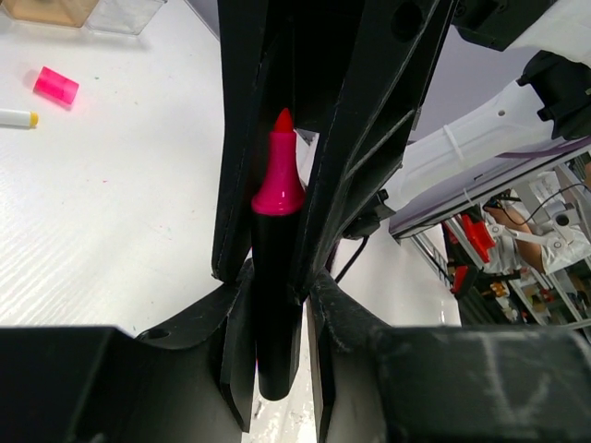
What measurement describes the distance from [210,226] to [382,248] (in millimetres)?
455

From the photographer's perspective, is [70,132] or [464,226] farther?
[464,226]

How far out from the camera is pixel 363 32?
3.48 inches

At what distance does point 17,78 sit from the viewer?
0.32 m

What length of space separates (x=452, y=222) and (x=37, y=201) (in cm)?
135.0

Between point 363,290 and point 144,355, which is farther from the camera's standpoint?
point 363,290

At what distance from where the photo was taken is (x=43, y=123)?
1.037 feet

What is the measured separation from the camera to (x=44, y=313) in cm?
25.3

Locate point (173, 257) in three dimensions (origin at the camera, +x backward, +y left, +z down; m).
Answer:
(-0.358, 0.124, 0.030)

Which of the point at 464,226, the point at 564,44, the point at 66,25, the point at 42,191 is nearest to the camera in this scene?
the point at 564,44

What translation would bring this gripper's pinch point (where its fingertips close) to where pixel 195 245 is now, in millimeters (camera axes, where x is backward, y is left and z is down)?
(-237, 104, 3)

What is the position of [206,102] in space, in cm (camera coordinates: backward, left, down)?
(-52.0, 13.3, -17.9)

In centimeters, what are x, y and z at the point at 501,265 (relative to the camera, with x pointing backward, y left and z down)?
(-156.9, -89.1, 16.9)

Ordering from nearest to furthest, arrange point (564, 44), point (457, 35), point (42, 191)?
1. point (564, 44)
2. point (42, 191)
3. point (457, 35)

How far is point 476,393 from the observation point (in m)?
0.03

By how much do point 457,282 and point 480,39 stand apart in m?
0.89

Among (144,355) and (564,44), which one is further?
(564,44)

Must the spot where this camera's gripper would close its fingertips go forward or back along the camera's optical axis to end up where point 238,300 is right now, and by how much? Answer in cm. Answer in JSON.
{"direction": "back", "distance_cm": 5.1}

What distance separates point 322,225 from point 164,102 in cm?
41.9

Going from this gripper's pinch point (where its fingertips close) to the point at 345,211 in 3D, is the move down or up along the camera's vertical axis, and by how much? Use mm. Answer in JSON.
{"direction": "up", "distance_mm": 21}

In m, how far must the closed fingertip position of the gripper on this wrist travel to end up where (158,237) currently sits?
0.24

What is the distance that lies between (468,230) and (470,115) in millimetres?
1124

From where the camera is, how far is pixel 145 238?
0.34m

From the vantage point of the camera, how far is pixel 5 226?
0.849ft

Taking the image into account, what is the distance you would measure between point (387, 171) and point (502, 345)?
11.0 cm

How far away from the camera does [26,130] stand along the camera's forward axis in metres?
0.30

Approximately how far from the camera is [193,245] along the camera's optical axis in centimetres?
38.4
